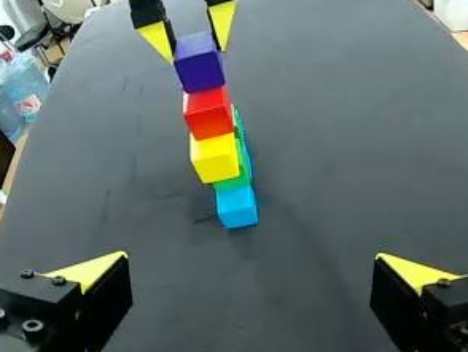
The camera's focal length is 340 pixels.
**Question:** The blue cube located at [236, 201] or the red cube located at [207, 109], farther from camera?
**Answer:** The blue cube, by depth.

**Question:** Is the purple cube located at [196, 56]'s width bigger than 0.02 m?
**Answer:** yes

**Question:** teleop here, will the red cube located at [207, 109] fit between the pads at 0.02 m open?
**Answer:** no

**Question:** How wide does the hand have to open to take the blue cube located at [236, 201]?
**Answer:** Probably around 0.032 m.

